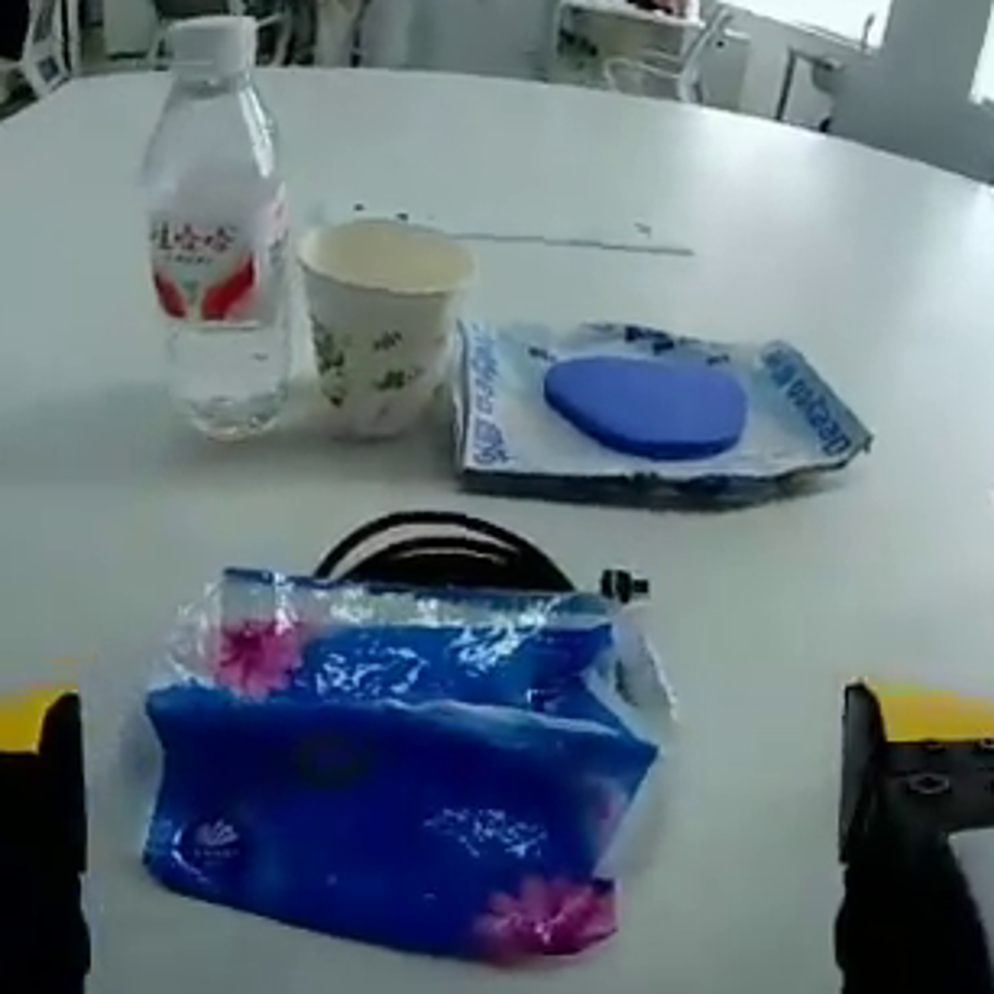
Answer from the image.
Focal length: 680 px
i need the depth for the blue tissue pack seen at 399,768 About 16.1 cm from the camera.
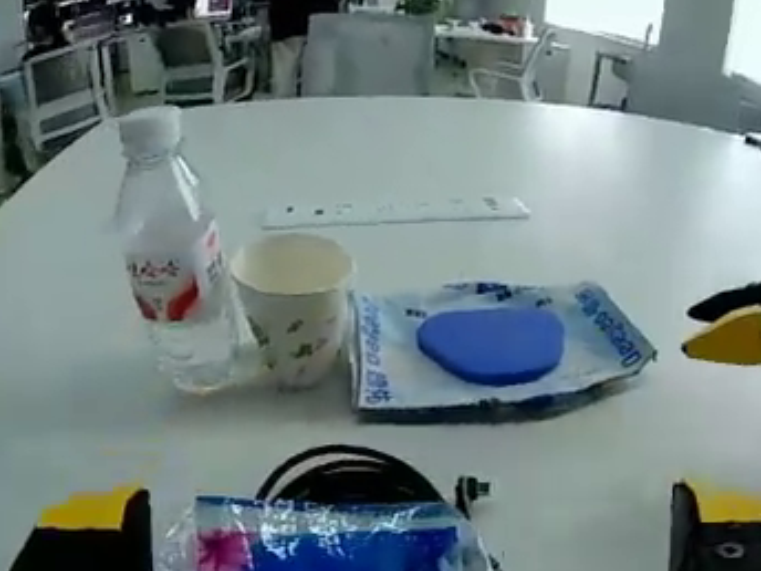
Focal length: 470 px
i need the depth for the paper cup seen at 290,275 About 28.4 cm from the camera.
